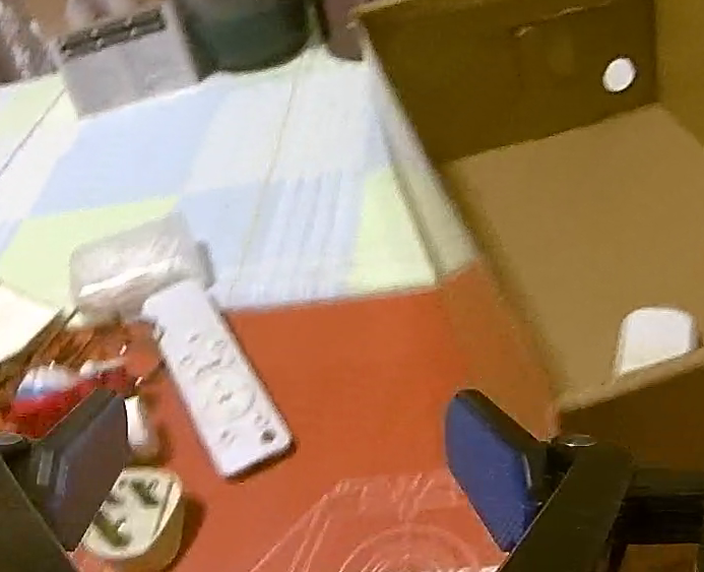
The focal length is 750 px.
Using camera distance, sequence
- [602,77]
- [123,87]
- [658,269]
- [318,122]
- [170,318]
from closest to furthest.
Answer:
1. [658,269]
2. [170,318]
3. [602,77]
4. [318,122]
5. [123,87]

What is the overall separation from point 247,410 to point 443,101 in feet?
0.816

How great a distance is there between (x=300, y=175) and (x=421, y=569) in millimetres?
333

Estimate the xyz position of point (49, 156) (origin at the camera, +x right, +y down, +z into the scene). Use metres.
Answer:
(-0.291, -0.122, 0.684)

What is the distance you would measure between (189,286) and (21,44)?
4.971 ft

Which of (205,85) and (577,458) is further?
(205,85)

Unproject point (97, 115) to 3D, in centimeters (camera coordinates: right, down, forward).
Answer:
(-25.9, -17.2, 73.0)

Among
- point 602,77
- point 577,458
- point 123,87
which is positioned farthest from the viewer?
point 123,87

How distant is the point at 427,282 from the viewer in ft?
1.462

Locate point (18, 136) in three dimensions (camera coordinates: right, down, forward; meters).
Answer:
(-0.348, -0.153, 0.731)

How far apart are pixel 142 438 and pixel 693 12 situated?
1.347 ft

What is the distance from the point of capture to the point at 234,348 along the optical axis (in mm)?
417

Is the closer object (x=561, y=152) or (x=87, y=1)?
(x=561, y=152)

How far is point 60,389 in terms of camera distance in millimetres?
381

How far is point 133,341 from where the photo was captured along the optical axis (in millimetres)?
463

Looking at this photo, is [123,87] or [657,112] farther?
[123,87]

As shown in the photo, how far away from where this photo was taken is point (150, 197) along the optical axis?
585mm

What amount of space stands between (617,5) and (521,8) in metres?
0.072

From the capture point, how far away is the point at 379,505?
13.32 inches

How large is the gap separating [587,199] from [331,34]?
0.333 metres

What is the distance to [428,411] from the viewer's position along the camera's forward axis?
37.5 cm

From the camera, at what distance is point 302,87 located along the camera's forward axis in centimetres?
67.7

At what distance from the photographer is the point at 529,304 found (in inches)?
16.28
